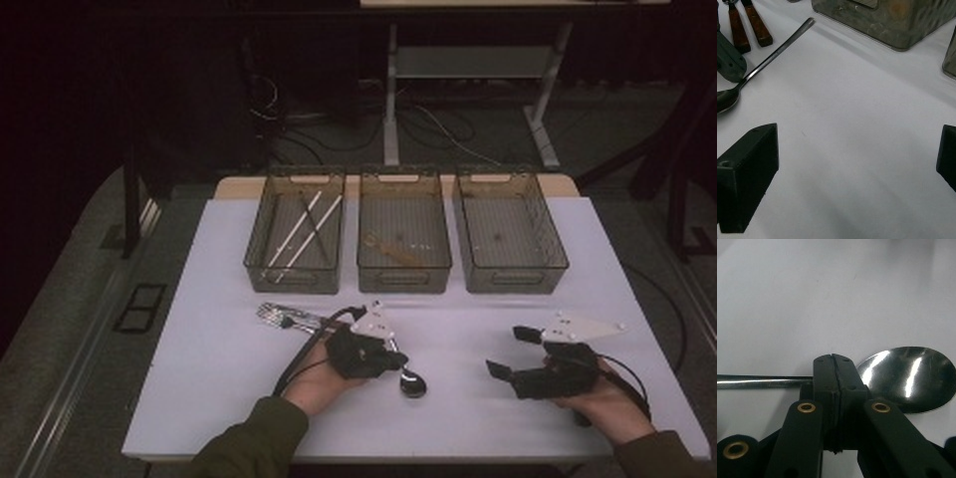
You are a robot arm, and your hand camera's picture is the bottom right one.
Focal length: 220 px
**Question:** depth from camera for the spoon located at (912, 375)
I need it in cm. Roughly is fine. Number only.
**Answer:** 10

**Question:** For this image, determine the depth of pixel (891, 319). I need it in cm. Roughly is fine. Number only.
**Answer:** 15

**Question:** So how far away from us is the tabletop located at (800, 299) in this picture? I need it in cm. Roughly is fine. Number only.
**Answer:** 14

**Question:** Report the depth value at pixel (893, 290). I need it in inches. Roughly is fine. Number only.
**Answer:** 6

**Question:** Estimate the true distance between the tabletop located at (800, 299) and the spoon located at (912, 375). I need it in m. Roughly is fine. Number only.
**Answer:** 0.08

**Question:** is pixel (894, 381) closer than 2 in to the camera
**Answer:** No.

